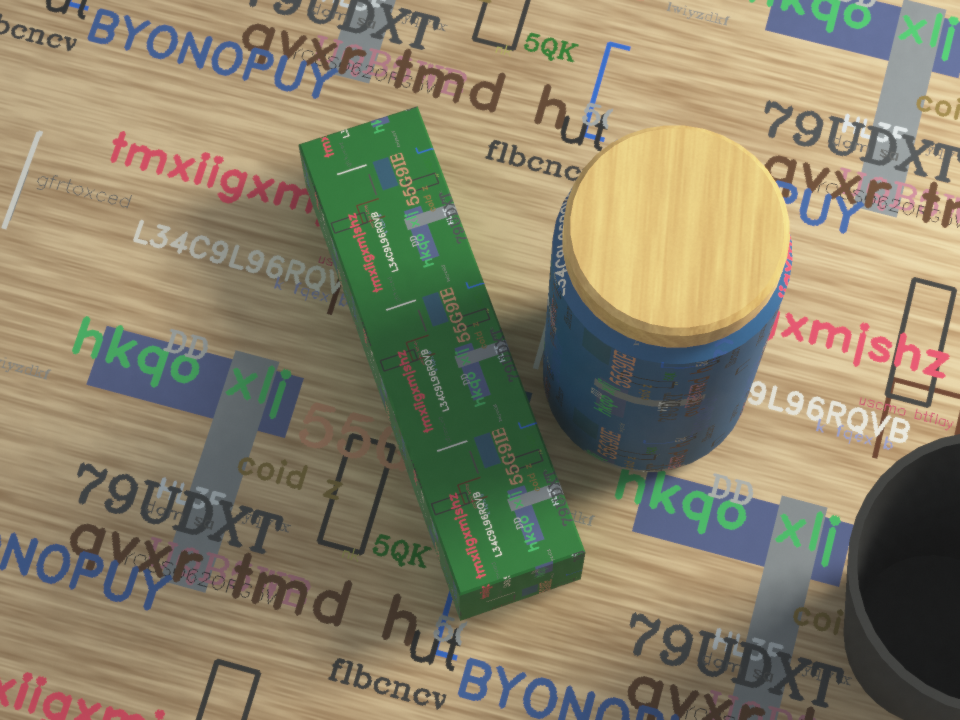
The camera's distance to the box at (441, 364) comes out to 0.820 m.
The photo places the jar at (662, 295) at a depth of 0.713 m.
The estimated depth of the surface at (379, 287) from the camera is 0.829 m.
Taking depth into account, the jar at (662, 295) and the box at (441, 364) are 0.129 m apart.
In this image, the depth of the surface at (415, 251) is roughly 0.834 m.
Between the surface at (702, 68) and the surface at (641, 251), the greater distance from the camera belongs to the surface at (702, 68).
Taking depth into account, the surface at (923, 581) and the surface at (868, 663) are 0.077 m apart.
